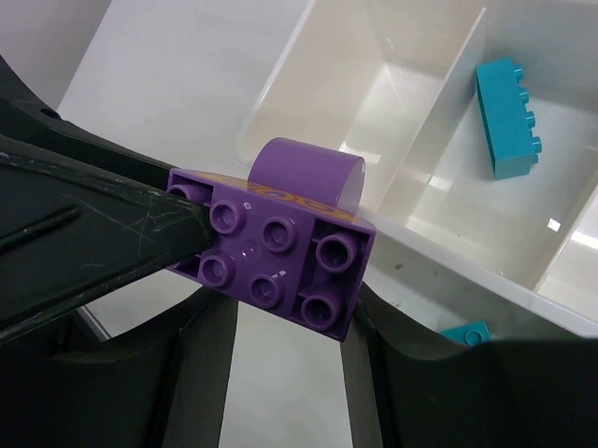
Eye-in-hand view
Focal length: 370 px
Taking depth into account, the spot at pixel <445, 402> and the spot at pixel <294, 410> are 25.1 cm apart.
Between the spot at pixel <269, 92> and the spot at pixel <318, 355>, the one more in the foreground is the spot at pixel <269, 92>.
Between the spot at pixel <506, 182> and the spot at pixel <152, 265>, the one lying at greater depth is the spot at pixel <506, 182>.
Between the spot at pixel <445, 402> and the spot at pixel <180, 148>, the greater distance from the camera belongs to the spot at pixel <180, 148>.
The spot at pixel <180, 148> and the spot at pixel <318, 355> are 25.0 cm apart.
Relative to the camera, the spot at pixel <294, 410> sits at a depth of 27.0 cm.
